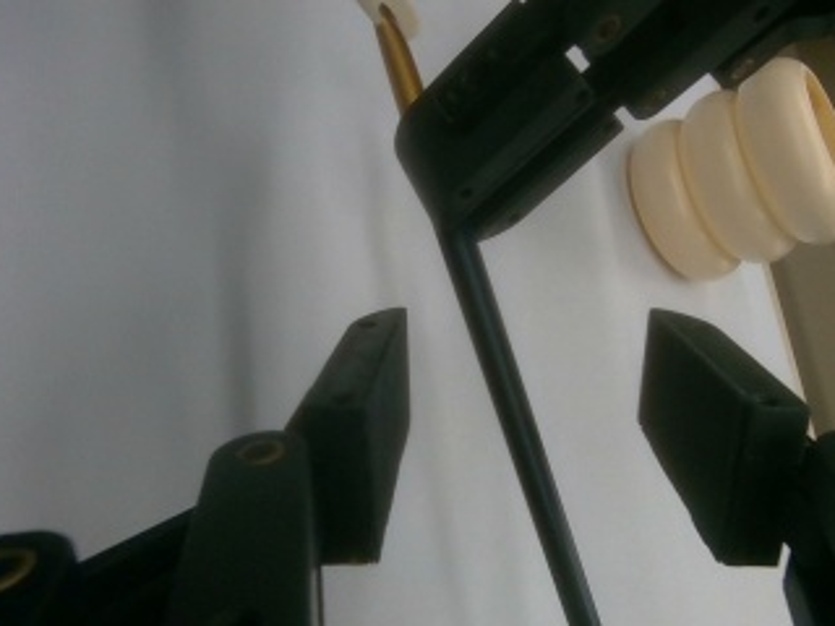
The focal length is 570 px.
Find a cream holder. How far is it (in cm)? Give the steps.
Location: (744, 189)
Endpoints: (705, 101), (782, 255)
Size in pixels = √((782 - 705)² + (255 - 101)²) = 172 px
Physical size ≈ 9.3 cm
Depth = focal length × physical size / size in pixels = 570 × 9.3 / 172 = 30.8 cm
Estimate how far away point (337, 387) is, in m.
0.07
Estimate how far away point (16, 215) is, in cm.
11.9
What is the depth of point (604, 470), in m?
0.24
